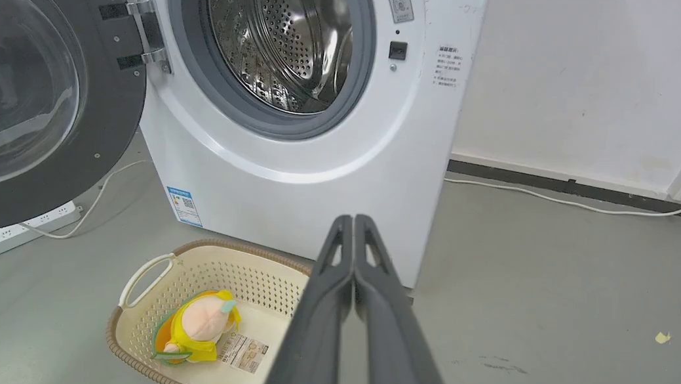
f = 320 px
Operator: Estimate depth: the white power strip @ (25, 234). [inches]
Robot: Approximately 31.4 inches
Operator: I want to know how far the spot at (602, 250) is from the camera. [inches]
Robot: Approximately 31.0 inches
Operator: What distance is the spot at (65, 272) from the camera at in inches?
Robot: Approximately 28.7 inches
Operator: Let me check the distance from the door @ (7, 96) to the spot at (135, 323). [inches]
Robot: Approximately 14.4 inches
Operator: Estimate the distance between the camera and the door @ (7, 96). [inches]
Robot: Approximately 16.4 inches
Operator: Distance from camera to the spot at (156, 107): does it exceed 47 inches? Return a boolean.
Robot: False
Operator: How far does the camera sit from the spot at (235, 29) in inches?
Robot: Approximately 25.8 inches
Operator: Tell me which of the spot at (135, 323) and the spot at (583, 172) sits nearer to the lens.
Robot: The spot at (135, 323)
